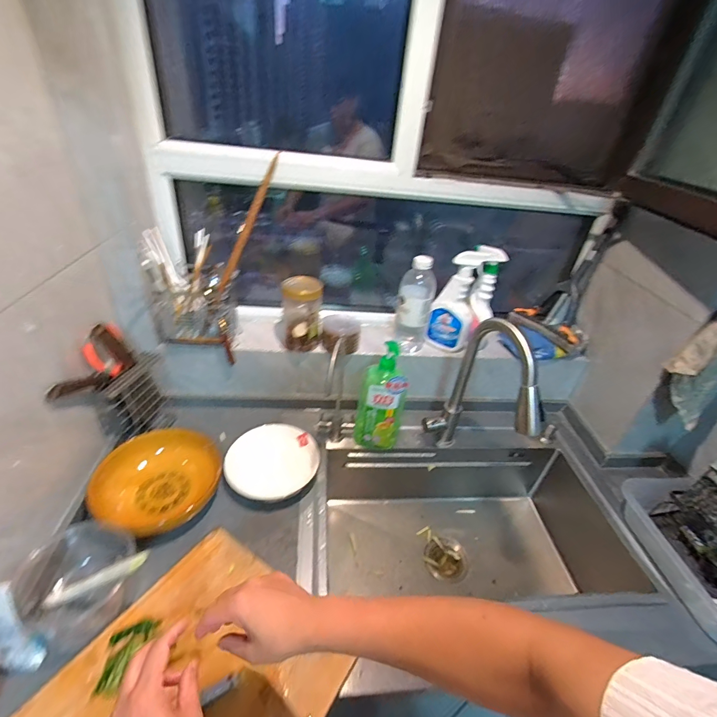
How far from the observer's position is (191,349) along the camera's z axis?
2.958 ft

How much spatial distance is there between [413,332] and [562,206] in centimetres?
47.5

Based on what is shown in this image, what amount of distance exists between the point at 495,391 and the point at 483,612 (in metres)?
0.771

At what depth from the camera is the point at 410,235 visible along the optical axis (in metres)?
1.136

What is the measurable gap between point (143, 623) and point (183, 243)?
770 mm

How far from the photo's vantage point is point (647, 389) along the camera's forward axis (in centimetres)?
93.0

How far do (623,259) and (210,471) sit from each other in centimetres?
107.2

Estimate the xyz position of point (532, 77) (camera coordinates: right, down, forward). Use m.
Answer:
(0.471, -0.764, 1.016)

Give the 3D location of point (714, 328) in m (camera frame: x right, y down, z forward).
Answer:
(0.668, -0.057, 0.704)

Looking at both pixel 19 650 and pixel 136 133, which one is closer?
pixel 19 650

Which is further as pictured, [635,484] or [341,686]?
[635,484]

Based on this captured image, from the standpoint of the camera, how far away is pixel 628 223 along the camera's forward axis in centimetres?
89.5

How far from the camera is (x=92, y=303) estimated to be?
2.420 ft

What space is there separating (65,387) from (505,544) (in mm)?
1052

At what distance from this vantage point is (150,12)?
0.683 metres

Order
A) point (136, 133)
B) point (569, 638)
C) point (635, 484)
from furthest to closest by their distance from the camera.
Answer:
1. point (635, 484)
2. point (136, 133)
3. point (569, 638)

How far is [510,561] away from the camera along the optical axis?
954 millimetres

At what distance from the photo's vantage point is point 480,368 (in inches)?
40.09

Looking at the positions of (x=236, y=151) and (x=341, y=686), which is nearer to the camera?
(x=341, y=686)

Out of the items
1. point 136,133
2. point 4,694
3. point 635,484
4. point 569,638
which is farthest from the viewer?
point 635,484

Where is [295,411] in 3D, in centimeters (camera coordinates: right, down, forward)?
(-16.7, 14.0, 99.6)

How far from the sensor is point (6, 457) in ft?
1.751

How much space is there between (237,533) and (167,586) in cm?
14.8
